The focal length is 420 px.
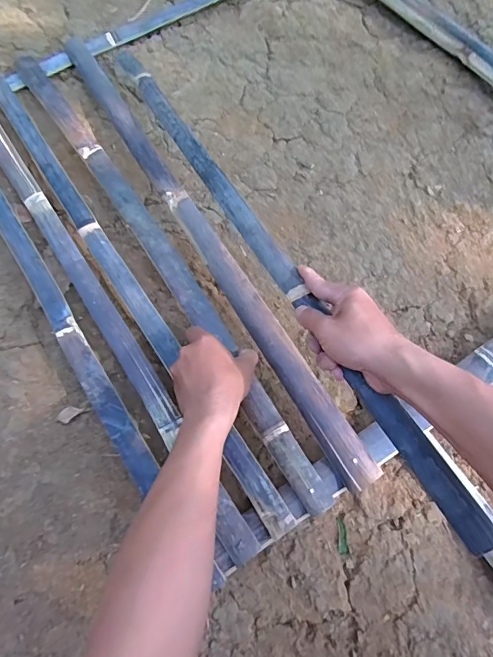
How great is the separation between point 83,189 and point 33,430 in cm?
40.3

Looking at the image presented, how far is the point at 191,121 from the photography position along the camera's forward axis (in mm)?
763

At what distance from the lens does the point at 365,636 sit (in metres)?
0.461

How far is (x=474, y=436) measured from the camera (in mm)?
311

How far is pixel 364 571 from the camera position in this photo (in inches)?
18.98

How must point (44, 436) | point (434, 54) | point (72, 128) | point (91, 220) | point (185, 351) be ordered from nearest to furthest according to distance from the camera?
point (185, 351), point (44, 436), point (91, 220), point (72, 128), point (434, 54)

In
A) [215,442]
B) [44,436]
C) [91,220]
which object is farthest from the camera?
[91,220]

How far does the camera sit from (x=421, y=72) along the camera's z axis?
78.9 cm

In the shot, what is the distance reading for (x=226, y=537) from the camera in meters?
0.476

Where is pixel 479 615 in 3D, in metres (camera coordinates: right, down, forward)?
(0.254, 0.314, 0.463)

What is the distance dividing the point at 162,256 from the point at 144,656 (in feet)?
1.508

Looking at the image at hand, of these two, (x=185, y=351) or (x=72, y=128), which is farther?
(x=72, y=128)

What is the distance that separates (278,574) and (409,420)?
246 millimetres

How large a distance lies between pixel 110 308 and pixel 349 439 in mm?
357

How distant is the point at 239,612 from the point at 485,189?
2.334 feet

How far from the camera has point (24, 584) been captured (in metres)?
0.490

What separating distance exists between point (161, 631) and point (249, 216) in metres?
0.425

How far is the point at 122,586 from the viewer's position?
0.904 ft

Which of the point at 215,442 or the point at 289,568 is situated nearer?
the point at 215,442

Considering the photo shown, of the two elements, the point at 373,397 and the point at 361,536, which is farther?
the point at 361,536

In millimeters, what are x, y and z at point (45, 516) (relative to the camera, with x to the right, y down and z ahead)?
(-243, 228, 513)

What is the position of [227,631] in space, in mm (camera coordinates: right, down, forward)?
(-21, 334, 466)

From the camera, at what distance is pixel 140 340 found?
58.4 centimetres
